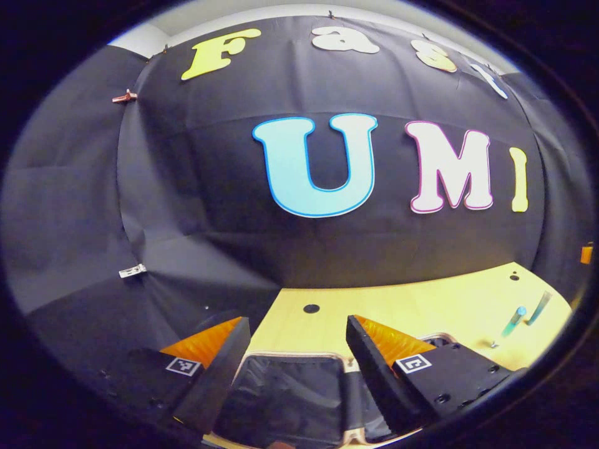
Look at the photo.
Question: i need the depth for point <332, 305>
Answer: approx. 23.3 in

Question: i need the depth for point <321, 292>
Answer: approx. 27.0 in

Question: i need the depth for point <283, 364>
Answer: approx. 12.1 in

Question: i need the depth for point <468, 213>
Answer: approx. 18.9 in

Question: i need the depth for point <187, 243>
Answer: approx. 22.3 in

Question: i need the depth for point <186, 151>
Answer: approx. 19.9 in

